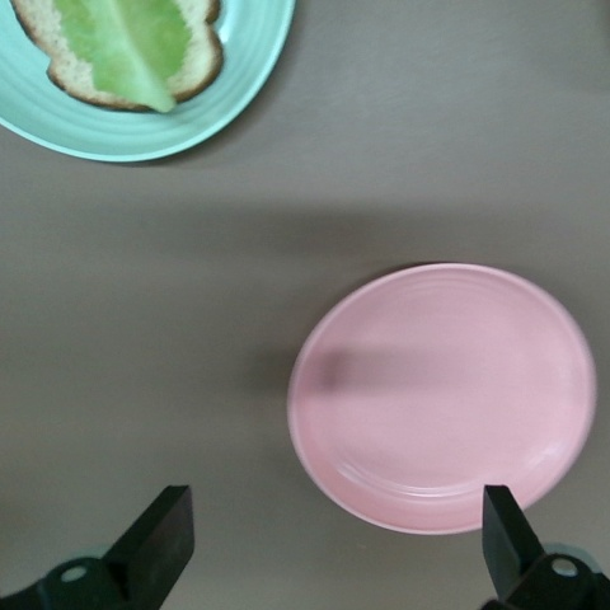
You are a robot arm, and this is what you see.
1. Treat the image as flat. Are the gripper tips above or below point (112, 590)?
above
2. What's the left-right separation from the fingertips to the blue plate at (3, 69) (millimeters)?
left 183 mm
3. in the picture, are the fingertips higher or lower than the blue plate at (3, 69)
lower
